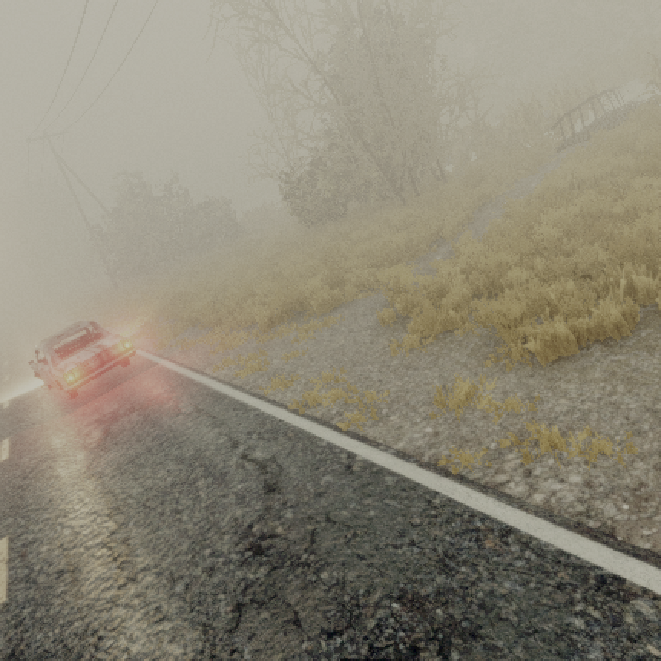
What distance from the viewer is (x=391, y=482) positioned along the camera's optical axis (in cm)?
448

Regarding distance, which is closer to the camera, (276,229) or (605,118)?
(605,118)

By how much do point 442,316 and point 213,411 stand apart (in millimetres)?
3625

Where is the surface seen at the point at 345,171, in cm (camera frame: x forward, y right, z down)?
(1954, 52, -640)

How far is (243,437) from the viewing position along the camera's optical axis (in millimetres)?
6216

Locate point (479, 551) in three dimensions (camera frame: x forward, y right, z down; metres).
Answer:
(3.51, 0.98, 1.48)

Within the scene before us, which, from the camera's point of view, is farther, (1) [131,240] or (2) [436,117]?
(1) [131,240]

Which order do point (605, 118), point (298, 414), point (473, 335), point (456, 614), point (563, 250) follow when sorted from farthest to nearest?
point (605, 118)
point (563, 250)
point (473, 335)
point (298, 414)
point (456, 614)

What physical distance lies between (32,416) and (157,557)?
27.3 ft

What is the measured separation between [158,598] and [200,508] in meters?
1.10

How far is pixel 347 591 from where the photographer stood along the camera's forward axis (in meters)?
3.52

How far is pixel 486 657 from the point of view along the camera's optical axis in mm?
2844

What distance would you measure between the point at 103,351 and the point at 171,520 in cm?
656

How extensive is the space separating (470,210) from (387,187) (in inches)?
204

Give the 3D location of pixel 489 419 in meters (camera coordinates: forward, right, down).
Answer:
(5.10, 1.54, 0.86)

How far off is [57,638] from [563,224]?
8986 millimetres

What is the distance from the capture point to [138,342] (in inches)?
590

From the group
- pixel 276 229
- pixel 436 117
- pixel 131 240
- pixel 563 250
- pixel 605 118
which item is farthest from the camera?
pixel 131 240

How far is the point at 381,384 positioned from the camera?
260 inches

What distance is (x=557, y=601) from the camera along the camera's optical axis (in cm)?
303

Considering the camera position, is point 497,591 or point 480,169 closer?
point 497,591

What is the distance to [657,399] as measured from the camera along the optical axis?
4533 mm
